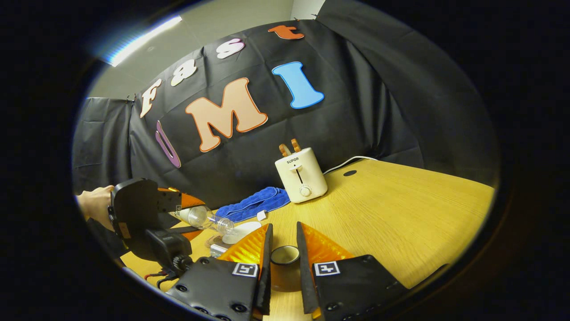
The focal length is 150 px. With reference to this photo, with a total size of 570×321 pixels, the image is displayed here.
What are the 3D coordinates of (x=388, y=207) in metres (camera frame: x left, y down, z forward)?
(-0.199, 0.095, 0.209)

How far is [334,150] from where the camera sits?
0.665 meters

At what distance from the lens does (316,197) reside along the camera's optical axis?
1.444ft

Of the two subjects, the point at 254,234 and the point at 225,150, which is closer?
the point at 254,234

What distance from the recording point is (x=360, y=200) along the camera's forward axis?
0.296 meters

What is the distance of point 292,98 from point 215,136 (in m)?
0.455

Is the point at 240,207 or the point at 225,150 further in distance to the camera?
the point at 225,150

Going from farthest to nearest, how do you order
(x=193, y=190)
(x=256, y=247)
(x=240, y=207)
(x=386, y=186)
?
(x=193, y=190) > (x=240, y=207) > (x=386, y=186) > (x=256, y=247)

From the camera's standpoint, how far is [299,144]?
0.672m

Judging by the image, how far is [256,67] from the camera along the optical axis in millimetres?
626

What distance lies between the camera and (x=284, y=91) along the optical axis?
64.3cm

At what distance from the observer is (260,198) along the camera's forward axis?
567mm

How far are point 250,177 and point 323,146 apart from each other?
0.401 meters

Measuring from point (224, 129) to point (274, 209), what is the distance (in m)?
0.507

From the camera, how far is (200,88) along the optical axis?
639 millimetres

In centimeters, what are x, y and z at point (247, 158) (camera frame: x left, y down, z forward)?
(18.9, -3.2, 68.3)

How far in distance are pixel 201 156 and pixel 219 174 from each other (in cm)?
16.1

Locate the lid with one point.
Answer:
(285, 255)
